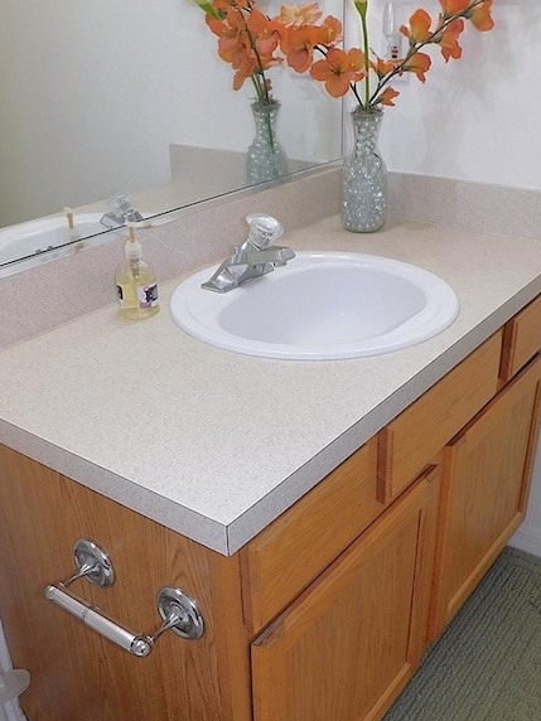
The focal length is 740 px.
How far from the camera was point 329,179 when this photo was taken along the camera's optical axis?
175 cm

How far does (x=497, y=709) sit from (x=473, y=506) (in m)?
0.43

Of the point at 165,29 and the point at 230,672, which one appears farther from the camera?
the point at 165,29

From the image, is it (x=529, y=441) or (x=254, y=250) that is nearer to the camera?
(x=254, y=250)

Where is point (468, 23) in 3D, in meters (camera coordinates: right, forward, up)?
(0.41, 1.52, 0.69)

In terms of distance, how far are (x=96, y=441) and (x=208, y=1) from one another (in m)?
0.92

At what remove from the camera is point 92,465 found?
872 millimetres

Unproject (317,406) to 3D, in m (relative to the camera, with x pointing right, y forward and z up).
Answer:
(0.06, 0.97, -0.06)

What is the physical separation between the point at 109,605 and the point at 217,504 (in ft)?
1.09

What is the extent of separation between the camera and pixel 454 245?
5.15 ft

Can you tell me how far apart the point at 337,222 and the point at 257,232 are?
0.47 m

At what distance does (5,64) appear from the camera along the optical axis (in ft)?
3.58

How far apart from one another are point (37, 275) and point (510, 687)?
1.25 meters

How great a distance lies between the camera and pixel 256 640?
0.90 meters

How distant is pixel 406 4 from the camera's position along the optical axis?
158cm

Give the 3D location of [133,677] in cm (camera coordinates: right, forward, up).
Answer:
(-20, 107, -45)

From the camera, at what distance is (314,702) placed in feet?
3.52

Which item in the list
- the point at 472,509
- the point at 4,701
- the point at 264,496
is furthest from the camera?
the point at 472,509

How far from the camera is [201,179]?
1.46 meters

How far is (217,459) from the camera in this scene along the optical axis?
87cm

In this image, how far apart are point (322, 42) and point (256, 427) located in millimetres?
904

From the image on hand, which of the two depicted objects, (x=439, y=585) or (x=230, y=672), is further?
(x=439, y=585)

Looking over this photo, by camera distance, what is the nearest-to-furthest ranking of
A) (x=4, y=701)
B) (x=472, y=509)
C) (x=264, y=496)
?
1. (x=264, y=496)
2. (x=4, y=701)
3. (x=472, y=509)
